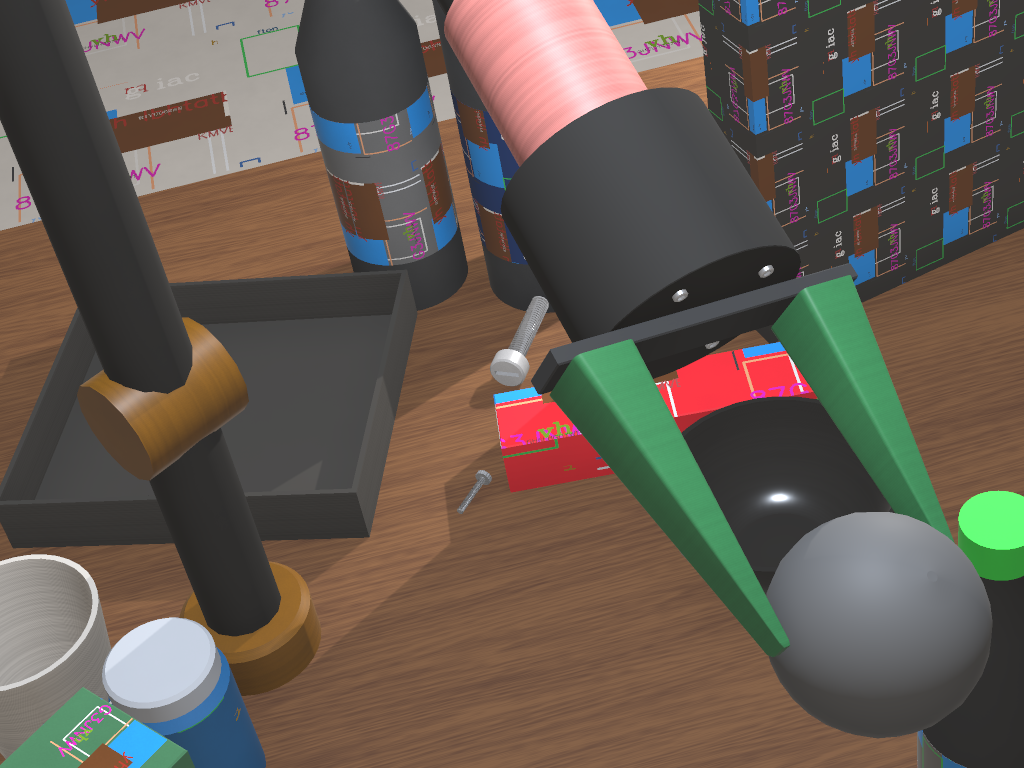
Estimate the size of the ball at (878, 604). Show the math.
True size ~ 6.5 cm
Edge pixels: (874, 512), (885, 737)
Size in the image = sqrt((885 - 874)**2 + (737 - 512)**2) = 225 px
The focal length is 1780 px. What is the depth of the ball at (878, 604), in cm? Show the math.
Distance = focal length * true size / size in the image = 1780 * 6.5 / 225 = 51.4 cm
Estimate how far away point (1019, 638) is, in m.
0.684
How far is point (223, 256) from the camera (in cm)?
125.8
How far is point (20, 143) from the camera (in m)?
0.741
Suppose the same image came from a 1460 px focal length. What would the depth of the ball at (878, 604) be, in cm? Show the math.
Distance = focal length * true size / size in the image = 1460 * 6.5 / 225 = 42.2 cm
